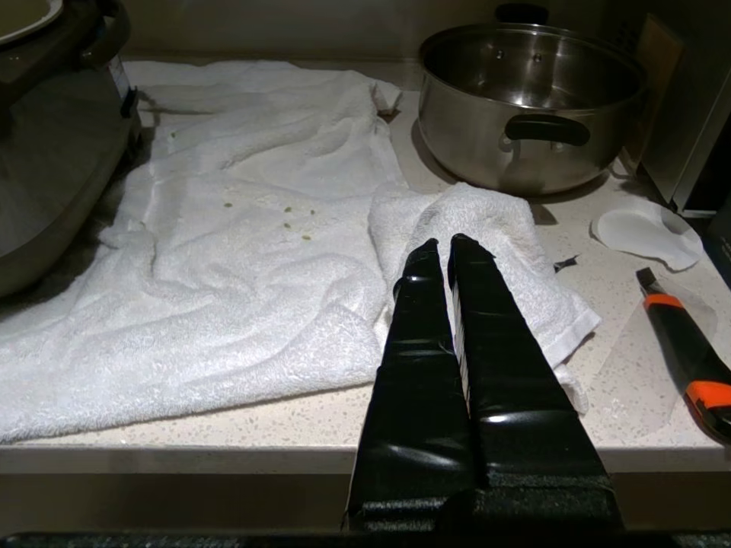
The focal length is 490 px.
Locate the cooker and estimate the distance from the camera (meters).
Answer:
[16,167], 0.374 meters

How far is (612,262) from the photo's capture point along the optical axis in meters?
0.461

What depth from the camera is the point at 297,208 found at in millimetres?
509

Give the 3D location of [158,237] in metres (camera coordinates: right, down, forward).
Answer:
(-0.190, -0.033, 0.481)

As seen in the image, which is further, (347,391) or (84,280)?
(84,280)

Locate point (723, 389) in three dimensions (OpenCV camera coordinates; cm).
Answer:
(26.0, 8.4, 32.9)

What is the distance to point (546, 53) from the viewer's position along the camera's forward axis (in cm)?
61.7

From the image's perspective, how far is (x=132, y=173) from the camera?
538mm

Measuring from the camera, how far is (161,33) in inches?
29.35

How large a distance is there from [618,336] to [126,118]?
526 millimetres

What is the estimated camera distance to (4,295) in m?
0.413

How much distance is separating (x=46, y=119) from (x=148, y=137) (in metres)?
0.212

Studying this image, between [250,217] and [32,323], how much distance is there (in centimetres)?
19.6

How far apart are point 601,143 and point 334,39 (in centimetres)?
43.1

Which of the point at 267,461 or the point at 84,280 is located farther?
the point at 84,280

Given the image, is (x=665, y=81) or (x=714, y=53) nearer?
(x=714, y=53)

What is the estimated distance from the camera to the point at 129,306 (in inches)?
16.39

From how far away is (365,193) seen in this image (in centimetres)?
53.5
